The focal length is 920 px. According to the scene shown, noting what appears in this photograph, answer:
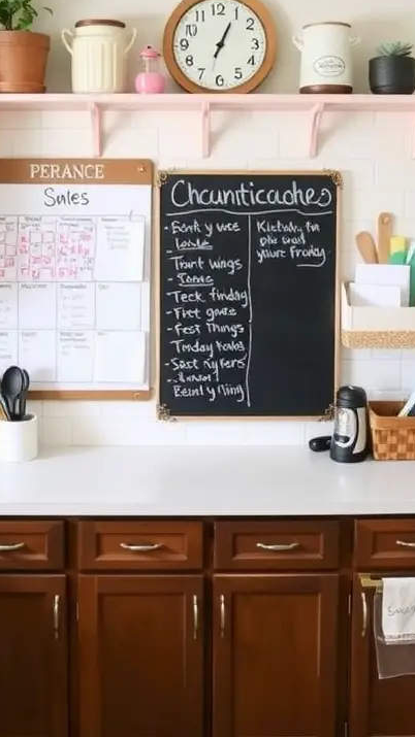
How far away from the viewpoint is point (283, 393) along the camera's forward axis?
2.96 metres

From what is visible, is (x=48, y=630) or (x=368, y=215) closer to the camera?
(x=48, y=630)

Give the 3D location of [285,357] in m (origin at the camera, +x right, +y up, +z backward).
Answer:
(0.25, 0.04, -2.94)

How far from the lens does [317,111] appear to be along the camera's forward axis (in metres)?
2.73

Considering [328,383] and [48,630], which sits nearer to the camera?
[48,630]

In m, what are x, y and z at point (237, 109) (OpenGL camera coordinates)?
(0.09, 0.81, -2.82)

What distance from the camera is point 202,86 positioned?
9.07ft

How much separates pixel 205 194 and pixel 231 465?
2.78ft

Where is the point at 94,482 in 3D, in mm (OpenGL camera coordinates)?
(-312, -315, -2565)

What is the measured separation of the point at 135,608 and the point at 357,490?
2.20ft

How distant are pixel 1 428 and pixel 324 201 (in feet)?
3.99

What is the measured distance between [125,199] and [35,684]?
4.70ft

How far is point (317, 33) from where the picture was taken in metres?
2.66

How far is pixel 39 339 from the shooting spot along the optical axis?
293cm

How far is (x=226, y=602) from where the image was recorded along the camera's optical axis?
246 cm

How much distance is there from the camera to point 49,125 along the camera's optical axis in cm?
284

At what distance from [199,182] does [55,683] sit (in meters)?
1.51

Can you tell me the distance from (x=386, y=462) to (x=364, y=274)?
58cm

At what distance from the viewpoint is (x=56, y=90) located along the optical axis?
9.36ft

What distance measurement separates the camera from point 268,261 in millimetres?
2904
